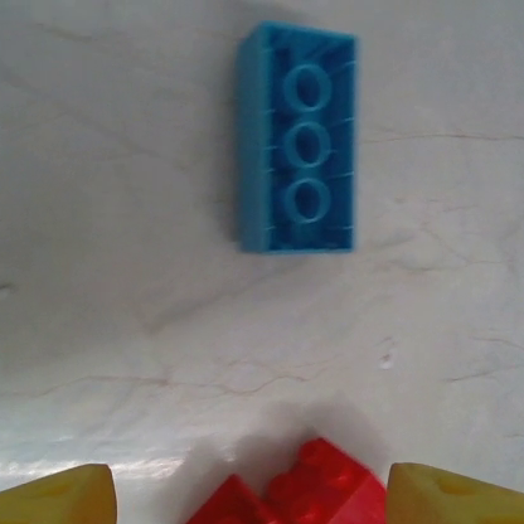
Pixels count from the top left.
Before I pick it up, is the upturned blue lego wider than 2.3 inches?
nope
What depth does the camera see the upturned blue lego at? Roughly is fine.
about 6 inches
